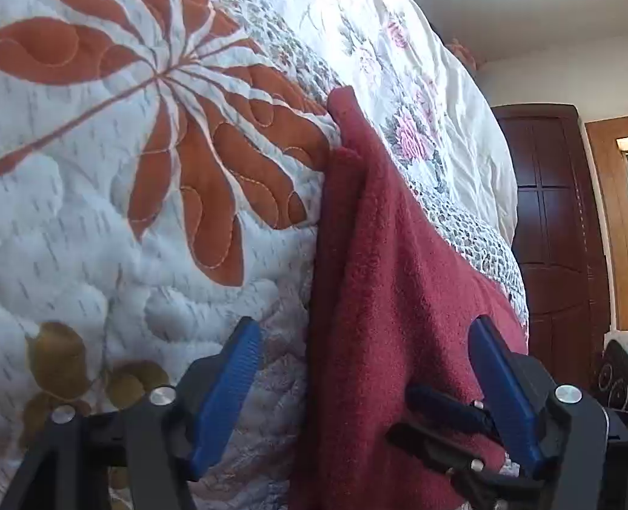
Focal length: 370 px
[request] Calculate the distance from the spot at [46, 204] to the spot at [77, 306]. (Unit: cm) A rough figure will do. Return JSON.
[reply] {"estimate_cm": 3}
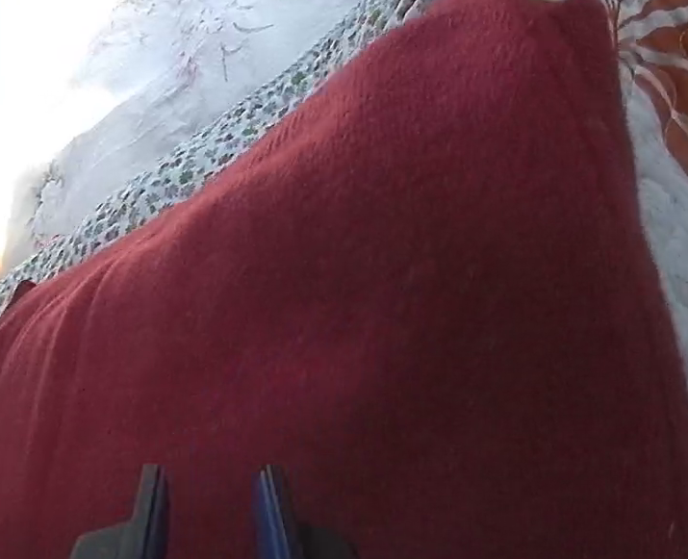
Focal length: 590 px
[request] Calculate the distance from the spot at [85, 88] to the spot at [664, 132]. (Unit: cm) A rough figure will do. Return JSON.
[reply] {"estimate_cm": 117}
